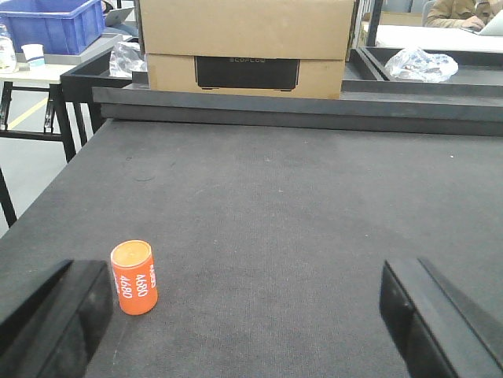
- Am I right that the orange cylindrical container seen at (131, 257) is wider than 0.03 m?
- yep
